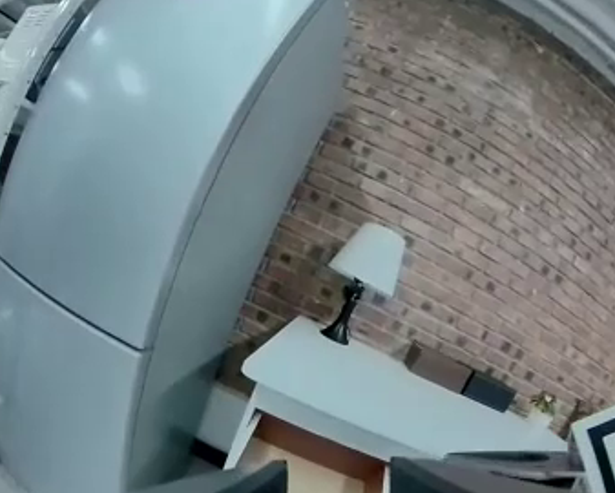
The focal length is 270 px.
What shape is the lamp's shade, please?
The lamp's shade is a tapered cone with its top cut off, wider at the bottom than at the top.
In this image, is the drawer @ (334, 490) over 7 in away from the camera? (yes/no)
yes
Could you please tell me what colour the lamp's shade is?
The lamp's shade is white.
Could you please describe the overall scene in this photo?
The photo shows a tilted view of a room with a patterned brick wall and a tall, smooth appliance-like cabinet on the left. Beside it is a desk with an open drawer, and on the desk are a lamp, dark boxes and a small plant. Dark gripper fingers are visible along the bottom edge.
